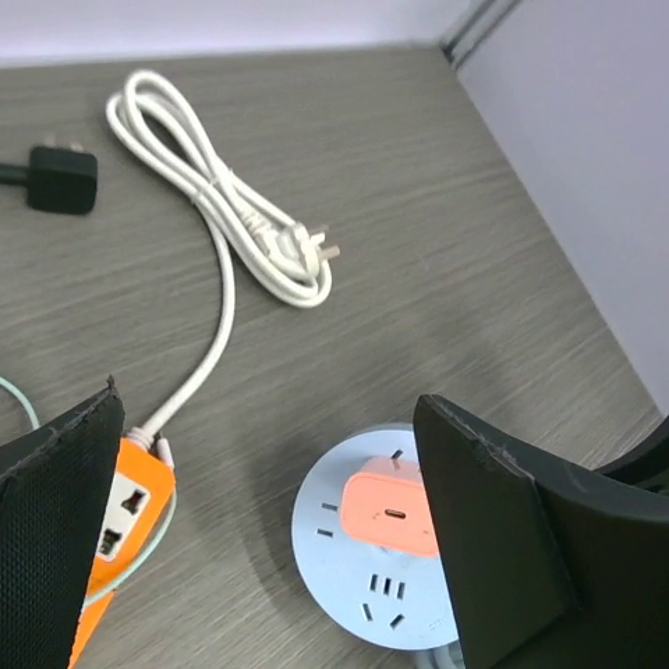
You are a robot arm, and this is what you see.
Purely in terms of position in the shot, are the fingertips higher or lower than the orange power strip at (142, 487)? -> In the shot, the fingertips appear higher than the orange power strip at (142, 487).
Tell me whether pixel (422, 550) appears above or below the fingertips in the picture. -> In the picture, pixel (422, 550) is below the fingertips.
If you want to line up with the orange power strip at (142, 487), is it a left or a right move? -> That's left.
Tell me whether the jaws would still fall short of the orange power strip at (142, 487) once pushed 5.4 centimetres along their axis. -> No.
